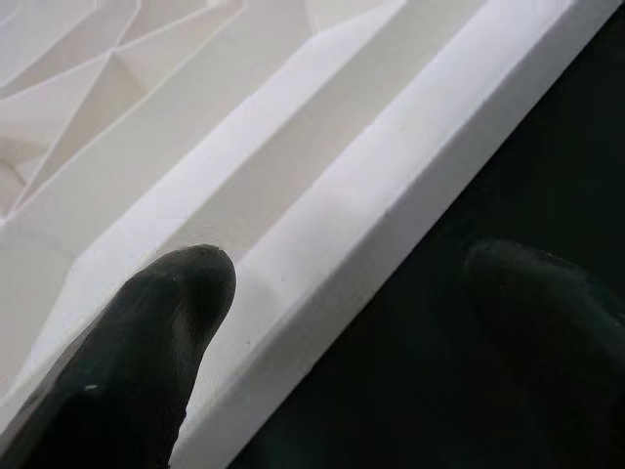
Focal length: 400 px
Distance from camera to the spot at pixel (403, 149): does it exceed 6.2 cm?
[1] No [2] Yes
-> [2] Yes
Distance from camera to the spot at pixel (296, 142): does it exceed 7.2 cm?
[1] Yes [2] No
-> [1] Yes
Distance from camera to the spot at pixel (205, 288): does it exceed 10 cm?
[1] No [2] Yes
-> [1] No
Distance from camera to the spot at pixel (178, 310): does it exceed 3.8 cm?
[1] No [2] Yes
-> [2] Yes
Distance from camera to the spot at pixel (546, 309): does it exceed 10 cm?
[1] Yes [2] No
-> [2] No
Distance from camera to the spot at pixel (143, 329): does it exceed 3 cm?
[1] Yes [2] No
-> [1] Yes
